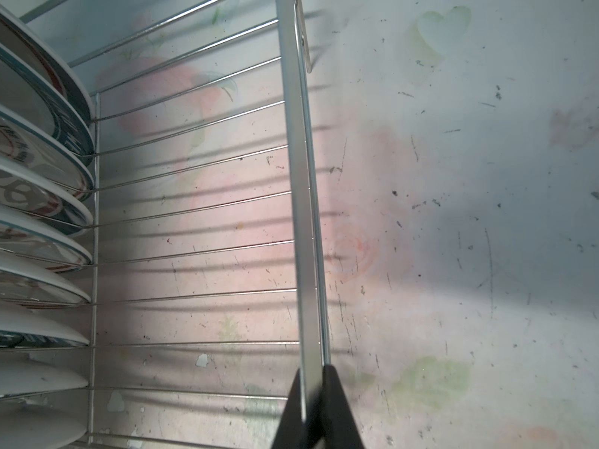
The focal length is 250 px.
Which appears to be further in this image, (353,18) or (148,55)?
(148,55)

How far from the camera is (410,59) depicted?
178 mm

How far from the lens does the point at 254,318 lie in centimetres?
19.3

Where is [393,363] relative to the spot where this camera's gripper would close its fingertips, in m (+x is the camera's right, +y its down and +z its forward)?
(0.057, 0.029, 0.064)

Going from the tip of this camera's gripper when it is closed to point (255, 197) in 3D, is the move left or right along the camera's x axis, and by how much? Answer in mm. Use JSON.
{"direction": "left", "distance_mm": 38}

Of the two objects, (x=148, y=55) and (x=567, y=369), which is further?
(x=148, y=55)

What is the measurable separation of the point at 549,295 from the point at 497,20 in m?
0.164

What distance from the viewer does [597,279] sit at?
0.127 meters

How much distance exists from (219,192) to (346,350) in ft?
0.500

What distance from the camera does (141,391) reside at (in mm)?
221

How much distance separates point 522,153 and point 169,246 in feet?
0.886

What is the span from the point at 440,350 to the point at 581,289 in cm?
8.1

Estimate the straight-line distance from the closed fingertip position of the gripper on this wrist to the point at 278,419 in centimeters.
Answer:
11.6

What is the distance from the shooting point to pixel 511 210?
14.5cm

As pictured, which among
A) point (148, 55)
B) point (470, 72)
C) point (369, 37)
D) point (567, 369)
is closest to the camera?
point (567, 369)

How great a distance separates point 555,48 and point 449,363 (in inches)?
7.49

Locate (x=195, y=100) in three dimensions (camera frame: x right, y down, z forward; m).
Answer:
(-0.094, -0.105, 0.240)

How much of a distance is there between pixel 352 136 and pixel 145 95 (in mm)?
214

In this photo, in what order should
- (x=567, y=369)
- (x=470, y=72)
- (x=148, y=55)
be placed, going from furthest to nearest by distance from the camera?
(x=148, y=55) → (x=470, y=72) → (x=567, y=369)

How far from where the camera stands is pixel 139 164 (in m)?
0.255

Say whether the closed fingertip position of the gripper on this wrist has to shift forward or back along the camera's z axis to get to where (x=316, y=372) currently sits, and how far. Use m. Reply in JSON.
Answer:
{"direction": "back", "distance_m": 0.025}

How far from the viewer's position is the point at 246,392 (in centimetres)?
18.8

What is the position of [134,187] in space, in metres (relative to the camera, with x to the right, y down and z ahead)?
(-0.157, -0.032, 0.253)

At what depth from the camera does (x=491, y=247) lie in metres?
0.146

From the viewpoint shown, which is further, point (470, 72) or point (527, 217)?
point (470, 72)

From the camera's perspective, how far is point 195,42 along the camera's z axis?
0.249 m

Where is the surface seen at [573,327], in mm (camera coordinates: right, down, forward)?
(151, 53, 128)
